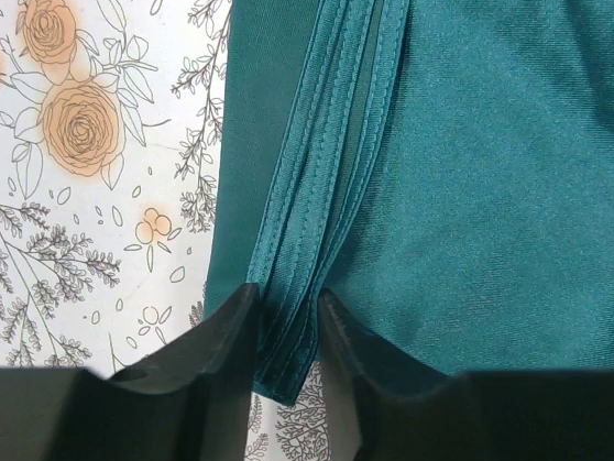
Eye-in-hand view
Looking through the camera, the surface at (511, 357) is about 0.154 m away.
distance from the surface at (261, 221) to the surface at (572, 286) is roughly 0.109 m
The camera is separated from the surface at (149, 36) by 0.165 m.
The 3D distance between the surface at (511, 357) and the surface at (522, 314) comes to 0.016 m.
In this image, the depth of the surface at (97, 84) is roughly 0.173 m.
The depth of the surface at (299, 35) is 0.150 m.
